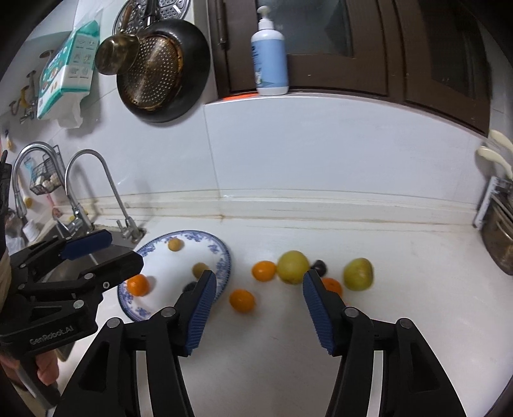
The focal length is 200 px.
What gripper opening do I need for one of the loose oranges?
Roughly 3.7 cm
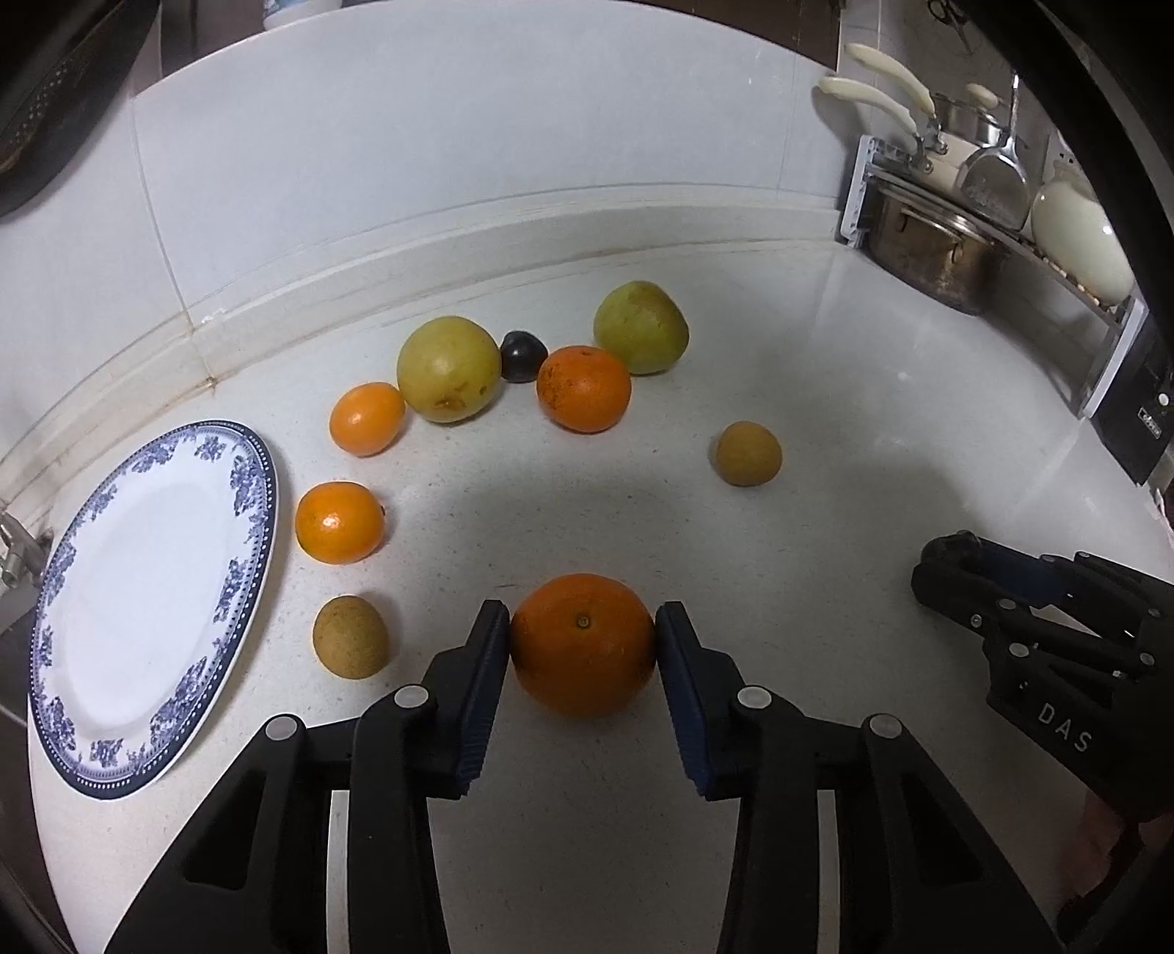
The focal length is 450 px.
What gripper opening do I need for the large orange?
Roughly 3.6 cm
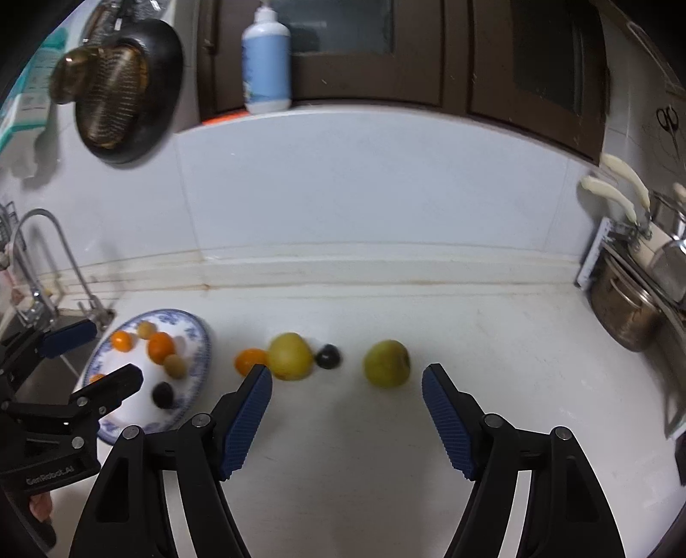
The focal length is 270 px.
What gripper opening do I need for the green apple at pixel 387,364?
Roughly 4.6 cm
